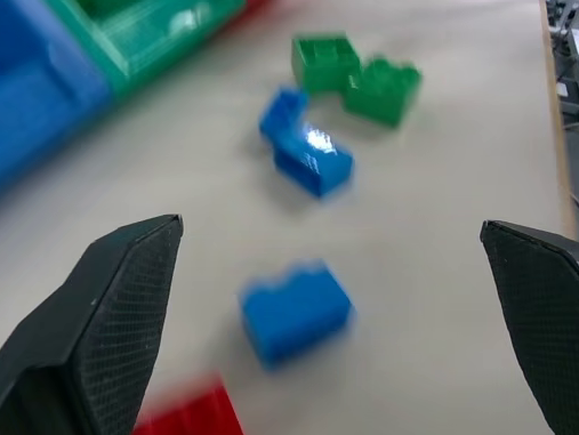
- is point <543, 306> nearer to camera compared to point <320, 278>
Return a boolean.
- true
- I'd like to know which is nearer the camera: point <98, 258> or point <5, 89>. Tell me briefly.
- Pretty sure it's point <98, 258>.
- Find the depth of point <286, 363>. A rough figure will do. Tell me briefly.
- Roughly 144 mm.
